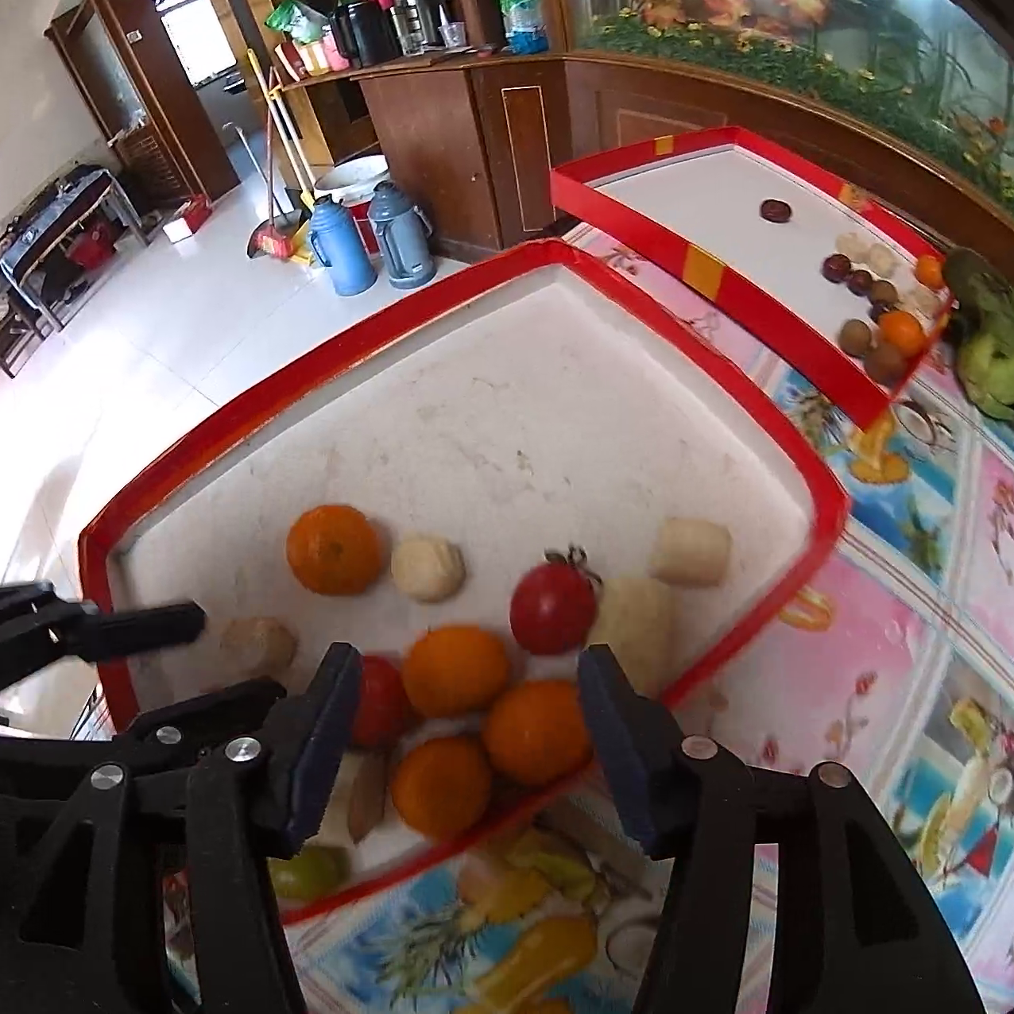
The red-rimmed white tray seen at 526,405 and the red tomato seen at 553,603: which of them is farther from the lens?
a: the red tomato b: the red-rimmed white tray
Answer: b
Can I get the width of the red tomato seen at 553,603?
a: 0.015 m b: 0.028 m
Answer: b
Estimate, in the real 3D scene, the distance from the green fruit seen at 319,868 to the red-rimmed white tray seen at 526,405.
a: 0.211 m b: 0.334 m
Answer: a
